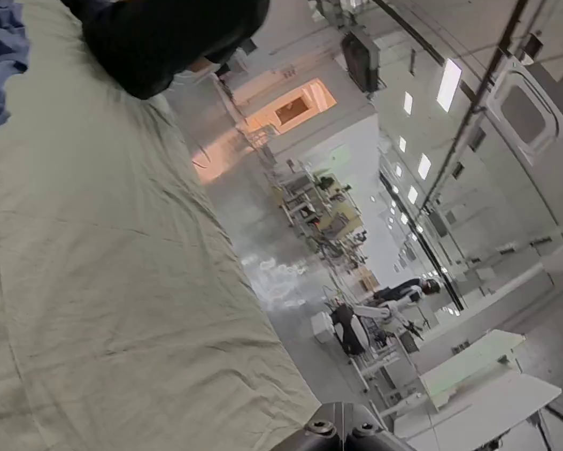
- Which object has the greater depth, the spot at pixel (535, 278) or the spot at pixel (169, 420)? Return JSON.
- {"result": "spot at pixel (535, 278)"}
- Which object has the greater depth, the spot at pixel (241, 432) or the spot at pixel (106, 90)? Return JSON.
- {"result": "spot at pixel (106, 90)"}
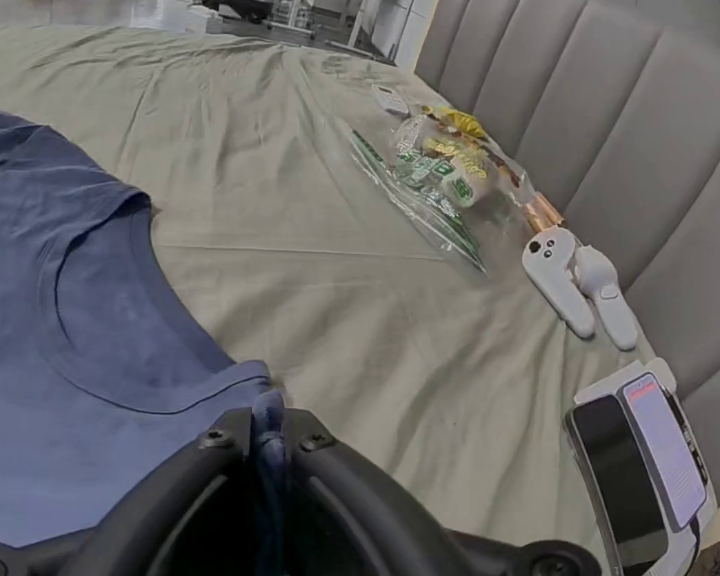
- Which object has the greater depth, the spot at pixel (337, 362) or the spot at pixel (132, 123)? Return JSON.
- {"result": "spot at pixel (132, 123)"}
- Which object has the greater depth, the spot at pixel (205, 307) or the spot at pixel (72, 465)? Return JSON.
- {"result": "spot at pixel (205, 307)"}
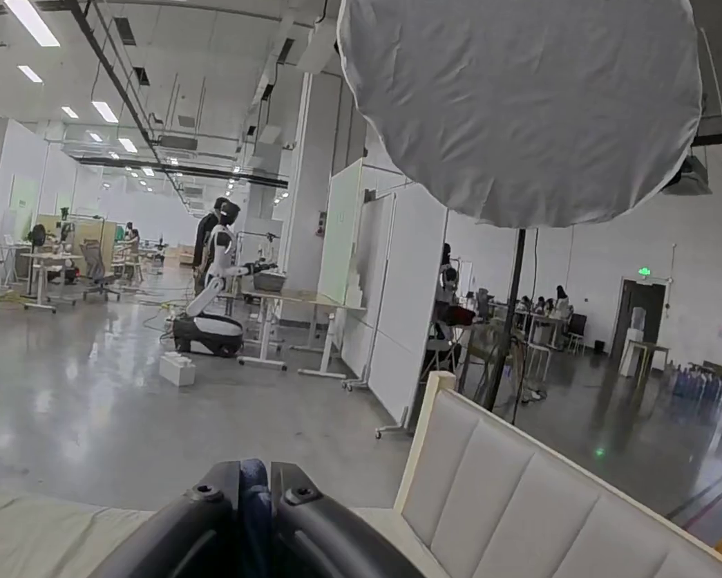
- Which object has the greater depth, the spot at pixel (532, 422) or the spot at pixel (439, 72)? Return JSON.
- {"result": "spot at pixel (532, 422)"}
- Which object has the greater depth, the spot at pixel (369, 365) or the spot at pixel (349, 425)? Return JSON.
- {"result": "spot at pixel (369, 365)"}
